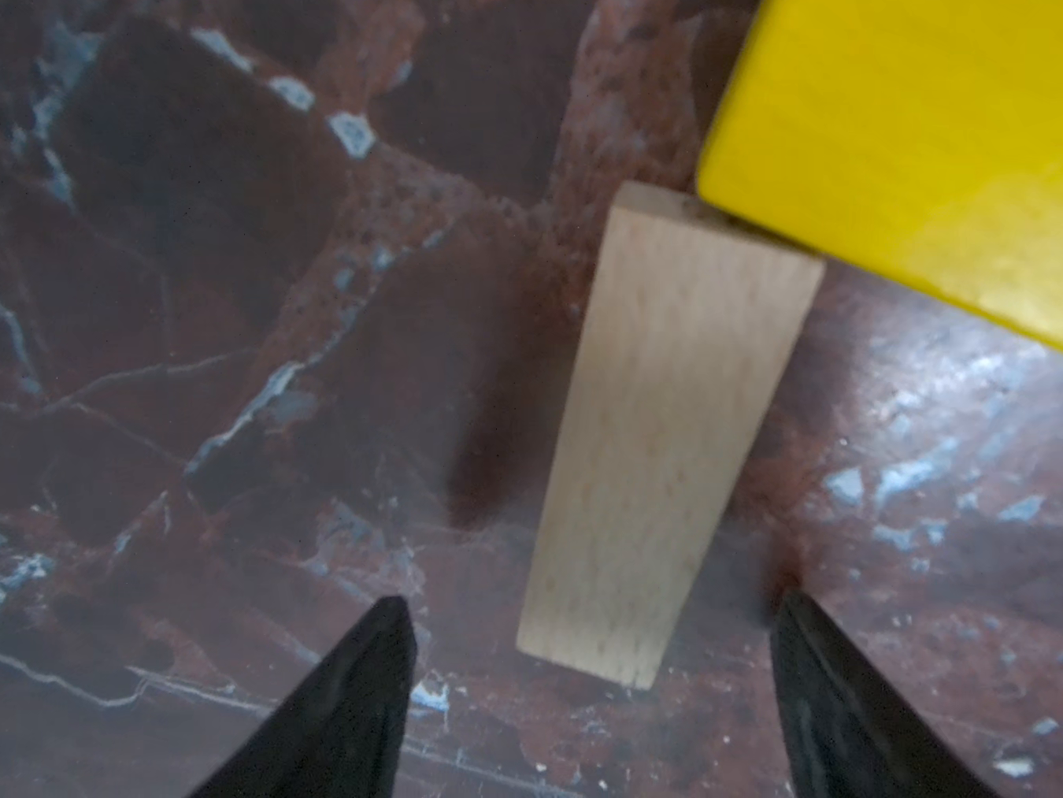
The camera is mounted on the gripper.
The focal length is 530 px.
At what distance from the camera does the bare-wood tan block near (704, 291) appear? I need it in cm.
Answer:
I'd estimate 6.0 centimeters.
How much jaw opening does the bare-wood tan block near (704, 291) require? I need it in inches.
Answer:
Close to 0.9 inches.
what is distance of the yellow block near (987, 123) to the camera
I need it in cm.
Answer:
The depth is 4.9 centimeters.
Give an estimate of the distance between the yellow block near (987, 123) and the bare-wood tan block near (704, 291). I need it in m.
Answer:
Looks like 0.030 meters.
